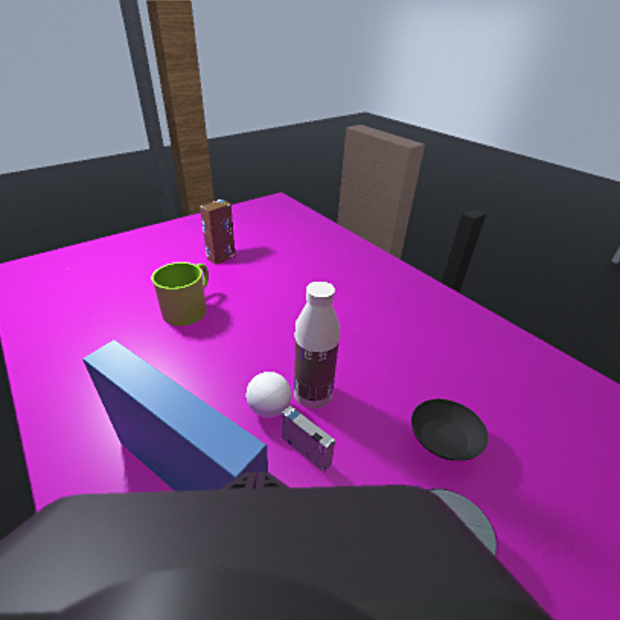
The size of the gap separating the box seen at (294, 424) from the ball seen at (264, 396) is 15 millimetres.
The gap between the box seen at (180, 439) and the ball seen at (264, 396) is 86 millimetres.
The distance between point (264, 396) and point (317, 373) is 69 millimetres.
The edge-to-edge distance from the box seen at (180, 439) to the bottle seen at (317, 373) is 146 millimetres.
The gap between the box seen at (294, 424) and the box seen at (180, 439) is 83 millimetres.
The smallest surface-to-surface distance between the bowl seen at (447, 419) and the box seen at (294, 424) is 99 millimetres.
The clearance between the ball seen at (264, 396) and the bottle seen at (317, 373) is 10 millimetres.
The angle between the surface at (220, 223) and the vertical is 0°.
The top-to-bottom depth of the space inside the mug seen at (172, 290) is 69 millimetres.
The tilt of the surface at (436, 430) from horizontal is 0°.
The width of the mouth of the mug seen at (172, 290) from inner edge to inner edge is 72 millimetres.
